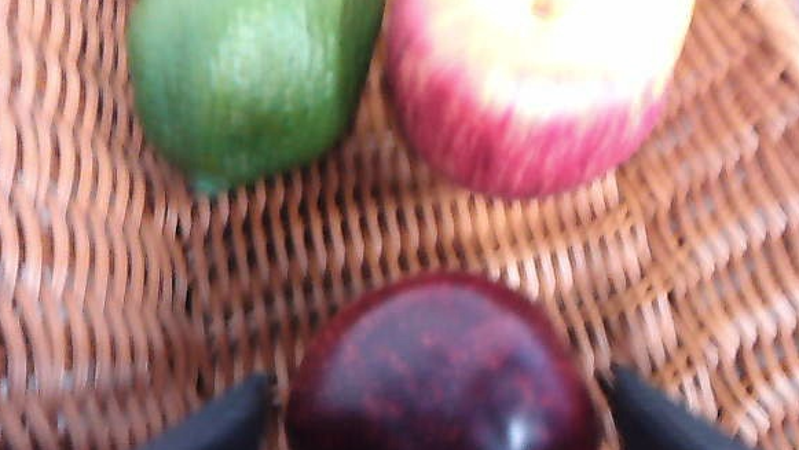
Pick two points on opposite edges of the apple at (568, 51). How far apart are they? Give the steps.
Real span ≈ 6.3 cm
Opposite edges: (385, 51), (680, 51)
Apparent span = 680 - 385 = 295 px
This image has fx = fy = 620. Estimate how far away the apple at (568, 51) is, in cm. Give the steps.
Distance from the camera = focal length × real span / apparent span = 620 × 6.3 / 295 = 13.2 cm
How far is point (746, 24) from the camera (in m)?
0.156
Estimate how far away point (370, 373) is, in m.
0.107
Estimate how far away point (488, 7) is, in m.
0.129
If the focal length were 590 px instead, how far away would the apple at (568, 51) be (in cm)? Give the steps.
Distance from the camera = focal length × real span / apparent span = 590 × 6.3 / 295 = 12.6 cm
